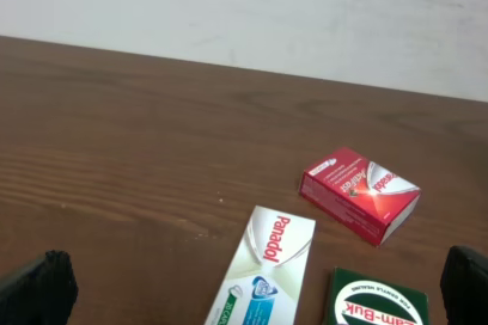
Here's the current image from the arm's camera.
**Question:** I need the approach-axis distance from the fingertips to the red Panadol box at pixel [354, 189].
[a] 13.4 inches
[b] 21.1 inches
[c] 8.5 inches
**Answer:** c

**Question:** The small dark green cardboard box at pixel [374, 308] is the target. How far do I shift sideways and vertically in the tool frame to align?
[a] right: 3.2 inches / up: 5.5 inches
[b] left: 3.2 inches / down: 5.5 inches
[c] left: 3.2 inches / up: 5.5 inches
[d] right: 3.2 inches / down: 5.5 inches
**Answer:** d

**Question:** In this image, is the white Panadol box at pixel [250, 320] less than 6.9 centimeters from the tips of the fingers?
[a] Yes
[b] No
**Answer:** b

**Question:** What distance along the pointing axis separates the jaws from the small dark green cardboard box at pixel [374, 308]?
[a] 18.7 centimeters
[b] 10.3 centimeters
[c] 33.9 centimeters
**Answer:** b

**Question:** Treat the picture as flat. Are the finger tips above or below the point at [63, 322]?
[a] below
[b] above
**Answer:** b

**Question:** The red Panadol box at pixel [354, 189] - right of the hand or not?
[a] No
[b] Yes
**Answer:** b

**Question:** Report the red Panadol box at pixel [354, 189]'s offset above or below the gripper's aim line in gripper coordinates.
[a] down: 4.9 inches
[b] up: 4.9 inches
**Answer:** a

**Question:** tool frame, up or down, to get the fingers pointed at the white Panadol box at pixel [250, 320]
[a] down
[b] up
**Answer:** a

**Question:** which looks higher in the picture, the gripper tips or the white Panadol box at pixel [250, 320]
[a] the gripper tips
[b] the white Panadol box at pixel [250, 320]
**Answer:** a

